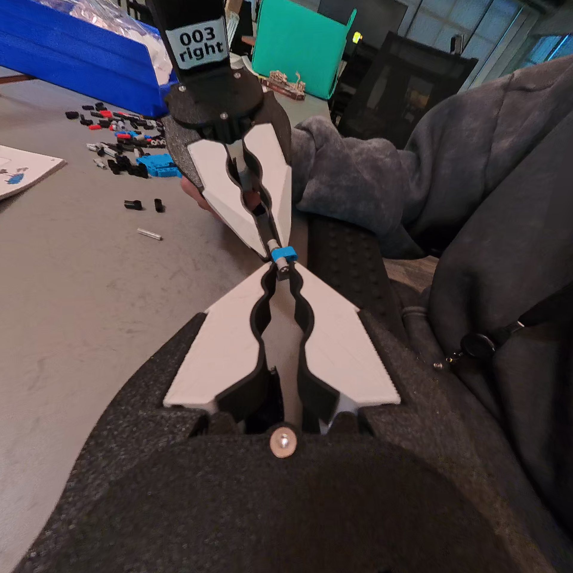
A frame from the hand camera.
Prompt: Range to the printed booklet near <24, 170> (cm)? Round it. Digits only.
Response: 25

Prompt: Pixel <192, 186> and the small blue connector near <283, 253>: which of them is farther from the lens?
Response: pixel <192, 186>

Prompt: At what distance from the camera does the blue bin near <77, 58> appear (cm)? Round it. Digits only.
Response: 39

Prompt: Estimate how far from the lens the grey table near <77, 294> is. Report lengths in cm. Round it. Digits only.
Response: 18

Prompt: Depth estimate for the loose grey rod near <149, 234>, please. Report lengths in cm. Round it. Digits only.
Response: 24

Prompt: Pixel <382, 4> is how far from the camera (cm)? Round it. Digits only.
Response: 434

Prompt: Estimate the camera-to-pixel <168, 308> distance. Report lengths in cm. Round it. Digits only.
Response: 20

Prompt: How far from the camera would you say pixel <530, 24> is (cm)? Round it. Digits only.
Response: 461

